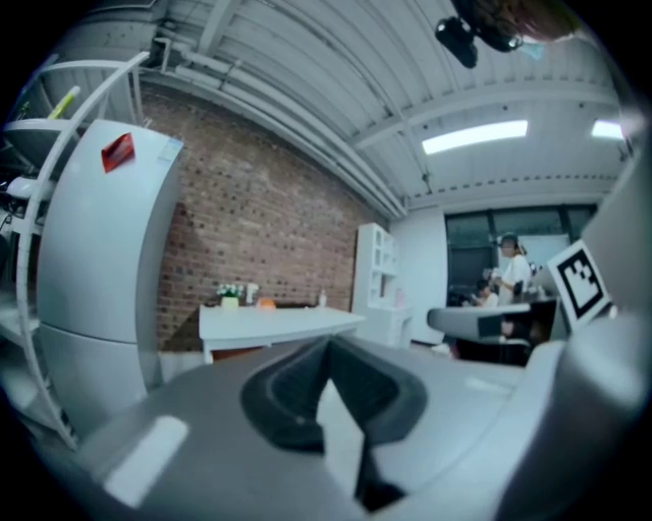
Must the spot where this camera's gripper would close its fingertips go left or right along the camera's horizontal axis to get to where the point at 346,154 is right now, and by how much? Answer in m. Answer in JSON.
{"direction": "right", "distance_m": 0.226}

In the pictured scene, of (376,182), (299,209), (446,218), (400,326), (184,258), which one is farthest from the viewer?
(446,218)

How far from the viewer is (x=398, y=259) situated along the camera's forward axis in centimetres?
273.3

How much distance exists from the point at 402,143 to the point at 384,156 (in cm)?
33.9

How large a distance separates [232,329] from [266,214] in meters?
1.015

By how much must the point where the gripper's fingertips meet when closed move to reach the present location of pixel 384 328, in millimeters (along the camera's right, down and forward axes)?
(651, 727, 1546)

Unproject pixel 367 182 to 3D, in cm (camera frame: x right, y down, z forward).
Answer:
(56.0, -113.6, 202.6)

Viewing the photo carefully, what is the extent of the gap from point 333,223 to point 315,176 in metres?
0.624

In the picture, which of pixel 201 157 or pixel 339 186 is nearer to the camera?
pixel 201 157

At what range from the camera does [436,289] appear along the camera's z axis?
2.310 meters

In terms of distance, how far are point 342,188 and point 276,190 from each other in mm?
1067

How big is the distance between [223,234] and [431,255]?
3.034 meters

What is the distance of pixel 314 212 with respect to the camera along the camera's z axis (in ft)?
5.581

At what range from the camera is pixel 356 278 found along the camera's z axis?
81.96 inches

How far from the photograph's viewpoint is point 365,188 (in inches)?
87.90

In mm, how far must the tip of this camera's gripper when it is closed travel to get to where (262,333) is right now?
701

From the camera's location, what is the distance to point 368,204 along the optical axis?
2559mm

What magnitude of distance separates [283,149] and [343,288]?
6.007 ft

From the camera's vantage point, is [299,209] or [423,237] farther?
[423,237]

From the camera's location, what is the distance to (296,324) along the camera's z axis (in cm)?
89.7

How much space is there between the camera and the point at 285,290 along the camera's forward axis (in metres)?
1.424

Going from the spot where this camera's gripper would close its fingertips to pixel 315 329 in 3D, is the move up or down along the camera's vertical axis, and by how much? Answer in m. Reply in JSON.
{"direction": "down", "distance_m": 0.349}

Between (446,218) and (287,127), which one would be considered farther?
(446,218)

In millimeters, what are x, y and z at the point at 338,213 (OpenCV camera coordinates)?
(141, -649, 1994)

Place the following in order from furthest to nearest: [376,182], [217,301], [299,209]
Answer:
[376,182], [299,209], [217,301]

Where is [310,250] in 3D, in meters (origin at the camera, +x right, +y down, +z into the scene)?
(-0.194, -0.117, 1.648)

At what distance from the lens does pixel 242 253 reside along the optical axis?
1.155 m
